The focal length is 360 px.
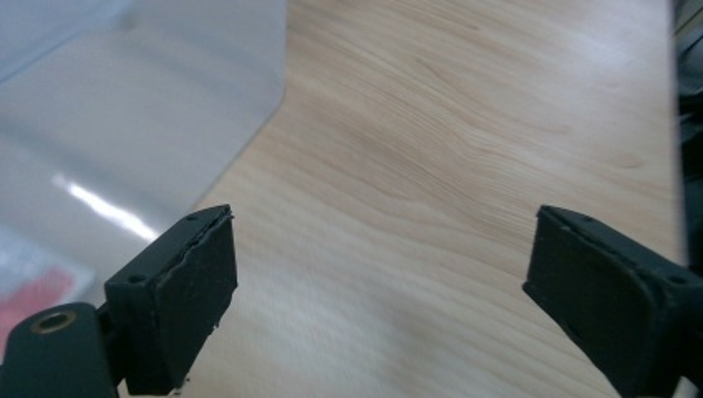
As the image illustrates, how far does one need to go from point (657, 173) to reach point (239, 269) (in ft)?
0.759

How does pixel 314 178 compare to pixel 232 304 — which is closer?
pixel 232 304

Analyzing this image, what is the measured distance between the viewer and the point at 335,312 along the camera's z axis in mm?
137

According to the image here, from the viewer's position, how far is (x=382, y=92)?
0.204m

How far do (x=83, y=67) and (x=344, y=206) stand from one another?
151 mm

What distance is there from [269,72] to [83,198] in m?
0.108

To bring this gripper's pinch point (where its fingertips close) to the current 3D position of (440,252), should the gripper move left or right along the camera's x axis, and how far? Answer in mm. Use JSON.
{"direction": "right", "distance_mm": 30}

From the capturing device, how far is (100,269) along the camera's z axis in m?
0.132

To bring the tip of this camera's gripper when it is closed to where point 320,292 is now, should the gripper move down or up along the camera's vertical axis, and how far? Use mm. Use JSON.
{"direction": "down", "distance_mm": 30}

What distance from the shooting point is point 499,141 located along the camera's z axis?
0.198m

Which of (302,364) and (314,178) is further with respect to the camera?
(314,178)

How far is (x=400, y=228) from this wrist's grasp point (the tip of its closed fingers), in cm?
5.0

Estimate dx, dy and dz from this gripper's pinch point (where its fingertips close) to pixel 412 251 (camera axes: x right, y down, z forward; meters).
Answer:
(0.017, 0.016, 0.043)

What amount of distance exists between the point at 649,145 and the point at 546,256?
0.189 m

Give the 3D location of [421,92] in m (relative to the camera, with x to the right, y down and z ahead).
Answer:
(0.041, -0.062, 0.209)

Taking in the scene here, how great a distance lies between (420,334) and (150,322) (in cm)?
10.2

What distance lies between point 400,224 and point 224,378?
0.298 feet

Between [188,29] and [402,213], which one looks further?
[188,29]

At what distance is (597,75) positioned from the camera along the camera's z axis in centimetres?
24.3

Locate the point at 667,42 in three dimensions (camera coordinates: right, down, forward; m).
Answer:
(0.243, -0.120, 0.276)

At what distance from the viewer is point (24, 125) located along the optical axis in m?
0.159

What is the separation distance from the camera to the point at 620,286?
67 millimetres

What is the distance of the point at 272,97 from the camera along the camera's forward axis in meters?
0.189

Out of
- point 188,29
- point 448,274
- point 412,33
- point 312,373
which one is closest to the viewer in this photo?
point 312,373

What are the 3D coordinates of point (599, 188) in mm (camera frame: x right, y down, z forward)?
(133, -6, 192)

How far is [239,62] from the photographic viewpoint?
199 millimetres

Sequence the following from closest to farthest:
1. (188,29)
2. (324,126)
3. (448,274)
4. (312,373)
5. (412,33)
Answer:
1. (312,373)
2. (448,274)
3. (324,126)
4. (188,29)
5. (412,33)
